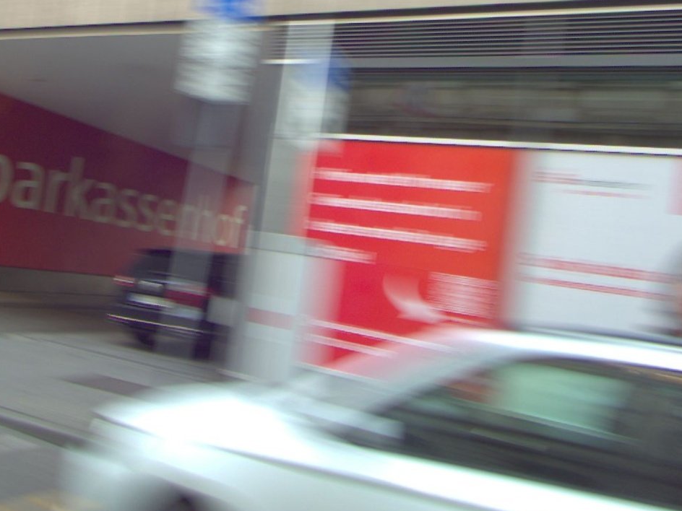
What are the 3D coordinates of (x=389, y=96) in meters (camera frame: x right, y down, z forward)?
(0.56, -1.88, 8.93)

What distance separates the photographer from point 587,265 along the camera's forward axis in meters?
6.84

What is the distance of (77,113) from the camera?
1496 centimetres

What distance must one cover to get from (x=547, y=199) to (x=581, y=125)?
8.52 ft

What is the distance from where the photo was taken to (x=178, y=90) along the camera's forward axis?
1160 centimetres

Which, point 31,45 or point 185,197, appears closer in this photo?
point 31,45

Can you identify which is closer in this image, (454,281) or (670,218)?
(670,218)

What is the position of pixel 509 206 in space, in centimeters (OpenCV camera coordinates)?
(155, -45, 710)

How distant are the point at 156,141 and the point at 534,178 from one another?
12.3m

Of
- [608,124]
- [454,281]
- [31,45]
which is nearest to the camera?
[454,281]

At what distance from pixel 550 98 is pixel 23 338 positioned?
717 cm

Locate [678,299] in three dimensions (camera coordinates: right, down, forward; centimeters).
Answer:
(277, 35, 657)

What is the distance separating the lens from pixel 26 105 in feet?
47.3

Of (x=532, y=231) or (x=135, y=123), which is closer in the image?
(x=532, y=231)

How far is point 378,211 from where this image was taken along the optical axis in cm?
756

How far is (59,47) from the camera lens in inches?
386

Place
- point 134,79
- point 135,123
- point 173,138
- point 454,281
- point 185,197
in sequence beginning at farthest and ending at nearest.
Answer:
point 185,197
point 173,138
point 135,123
point 134,79
point 454,281

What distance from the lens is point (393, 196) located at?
7.52 meters

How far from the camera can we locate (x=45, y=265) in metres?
15.5

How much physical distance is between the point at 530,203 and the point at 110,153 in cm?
1269

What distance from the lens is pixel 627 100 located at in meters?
7.93

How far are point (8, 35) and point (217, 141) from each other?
6087 mm

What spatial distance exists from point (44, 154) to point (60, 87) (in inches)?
121
